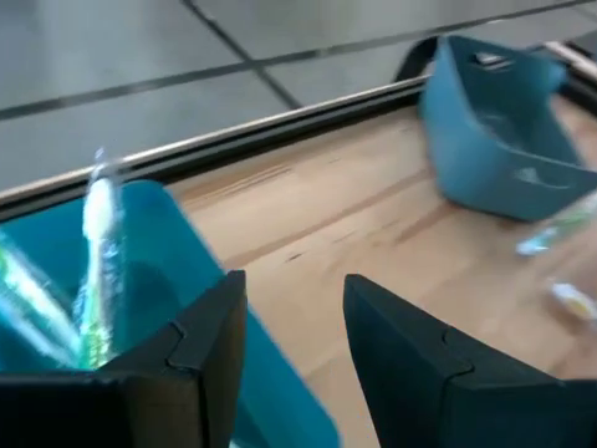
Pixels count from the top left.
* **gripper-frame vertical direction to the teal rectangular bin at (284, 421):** down
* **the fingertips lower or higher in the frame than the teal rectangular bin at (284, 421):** higher
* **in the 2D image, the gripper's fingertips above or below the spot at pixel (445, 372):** above
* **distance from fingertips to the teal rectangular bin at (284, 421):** 5.0 inches
